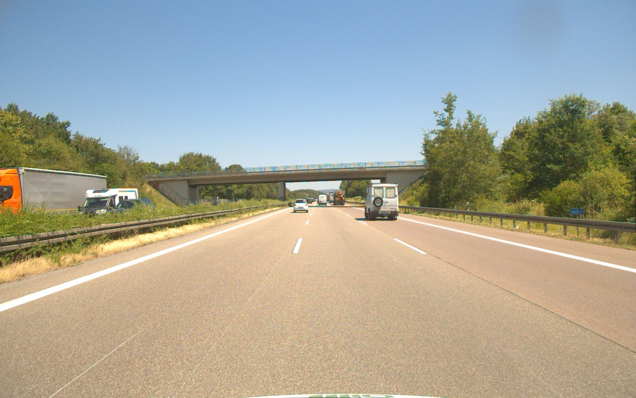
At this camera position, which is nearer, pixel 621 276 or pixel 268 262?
pixel 621 276

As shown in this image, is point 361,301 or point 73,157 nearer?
point 361,301

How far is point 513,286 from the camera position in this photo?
9.42 meters

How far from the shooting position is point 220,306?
304 inches

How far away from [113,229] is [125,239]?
0.53 m

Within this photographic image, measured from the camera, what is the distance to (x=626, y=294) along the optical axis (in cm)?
866

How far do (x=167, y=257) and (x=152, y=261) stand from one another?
66cm

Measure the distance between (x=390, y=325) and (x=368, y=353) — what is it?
4.04ft

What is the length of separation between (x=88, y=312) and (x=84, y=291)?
194 centimetres

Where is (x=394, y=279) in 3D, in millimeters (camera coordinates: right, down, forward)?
(1359, 1523, 10223)

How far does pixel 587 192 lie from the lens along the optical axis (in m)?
29.5

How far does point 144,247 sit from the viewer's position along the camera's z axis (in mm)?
17760

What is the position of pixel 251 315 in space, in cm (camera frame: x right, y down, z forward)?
(-95, 152, 712)

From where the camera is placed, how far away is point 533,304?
7.77m

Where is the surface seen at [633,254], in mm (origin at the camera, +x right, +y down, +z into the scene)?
(8542, 1550, 14708)

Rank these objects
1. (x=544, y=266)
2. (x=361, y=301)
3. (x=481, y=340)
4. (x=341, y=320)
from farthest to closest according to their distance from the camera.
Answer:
(x=544, y=266), (x=361, y=301), (x=341, y=320), (x=481, y=340)

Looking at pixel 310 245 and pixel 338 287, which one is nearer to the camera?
pixel 338 287

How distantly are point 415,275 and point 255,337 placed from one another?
5.50 meters

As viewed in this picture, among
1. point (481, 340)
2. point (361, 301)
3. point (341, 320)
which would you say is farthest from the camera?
point (361, 301)

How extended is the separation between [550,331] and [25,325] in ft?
20.8

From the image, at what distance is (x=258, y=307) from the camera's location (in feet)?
24.9

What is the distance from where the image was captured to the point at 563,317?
6.94m

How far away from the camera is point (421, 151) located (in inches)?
2479
